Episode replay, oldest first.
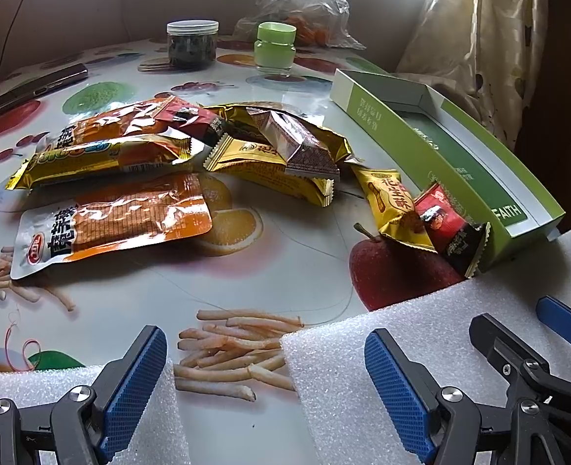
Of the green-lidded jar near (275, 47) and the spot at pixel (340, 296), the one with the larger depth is the green-lidded jar near (275, 47).
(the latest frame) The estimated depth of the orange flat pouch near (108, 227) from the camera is 6 inches.
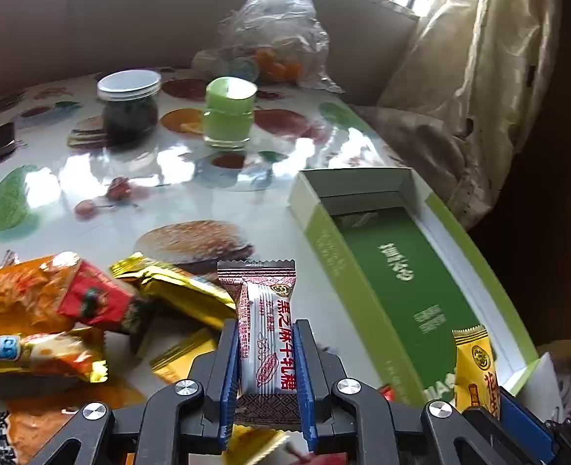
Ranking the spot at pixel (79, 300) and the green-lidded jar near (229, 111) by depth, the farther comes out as the green-lidded jar near (229, 111).
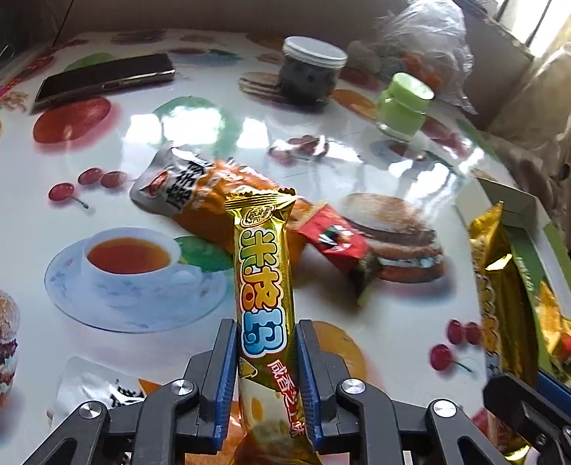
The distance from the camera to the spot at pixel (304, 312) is 7 inches.
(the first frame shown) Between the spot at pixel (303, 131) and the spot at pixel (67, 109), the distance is 10 inches.
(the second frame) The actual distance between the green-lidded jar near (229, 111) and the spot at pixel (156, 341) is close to 9 inches.
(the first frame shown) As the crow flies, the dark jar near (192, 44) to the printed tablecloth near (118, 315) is 14 inches.
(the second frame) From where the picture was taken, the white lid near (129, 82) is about 10 inches away.
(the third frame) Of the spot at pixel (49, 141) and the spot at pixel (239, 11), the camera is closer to the spot at pixel (49, 141).
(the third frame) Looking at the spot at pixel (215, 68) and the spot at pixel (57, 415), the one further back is the spot at pixel (215, 68).
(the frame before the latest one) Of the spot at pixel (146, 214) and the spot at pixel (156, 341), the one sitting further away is the spot at pixel (146, 214).
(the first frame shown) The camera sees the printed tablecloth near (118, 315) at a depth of 5 inches.
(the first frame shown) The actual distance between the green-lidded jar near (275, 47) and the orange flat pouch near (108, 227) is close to 12 inches.
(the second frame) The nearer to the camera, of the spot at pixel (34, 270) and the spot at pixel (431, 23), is the spot at pixel (34, 270).
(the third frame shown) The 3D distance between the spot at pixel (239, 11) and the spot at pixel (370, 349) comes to 22 inches.
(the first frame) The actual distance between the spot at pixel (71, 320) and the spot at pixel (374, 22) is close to 33 inches.
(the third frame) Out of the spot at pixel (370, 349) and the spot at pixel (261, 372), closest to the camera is the spot at pixel (261, 372).
